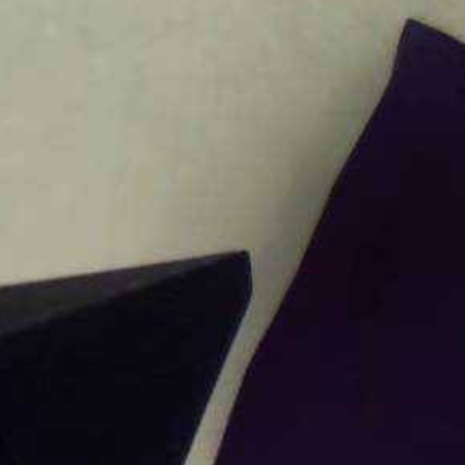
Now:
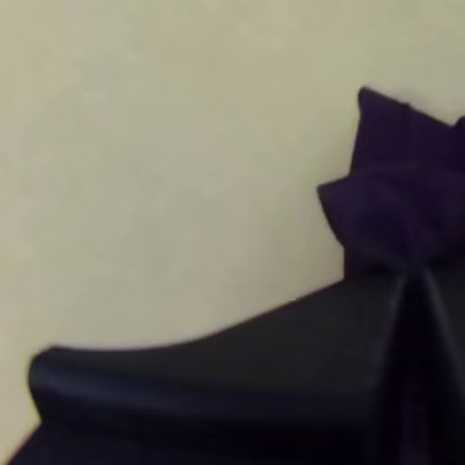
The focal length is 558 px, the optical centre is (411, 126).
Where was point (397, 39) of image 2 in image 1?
[159, 160]
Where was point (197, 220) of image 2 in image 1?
out of view
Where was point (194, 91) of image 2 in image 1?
out of view
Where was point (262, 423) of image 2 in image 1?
on the gripper
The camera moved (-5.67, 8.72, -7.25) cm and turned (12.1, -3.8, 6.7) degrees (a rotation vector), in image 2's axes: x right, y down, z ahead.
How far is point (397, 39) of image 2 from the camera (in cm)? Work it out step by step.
Same point in image 1: (159, 160)
Lens distortion: too large to triangulate
Estimated depth: about 22.7 cm
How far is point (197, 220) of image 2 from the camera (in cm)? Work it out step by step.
Same point in image 1: out of view, so can't triangulate
Estimated depth: about 19.3 cm
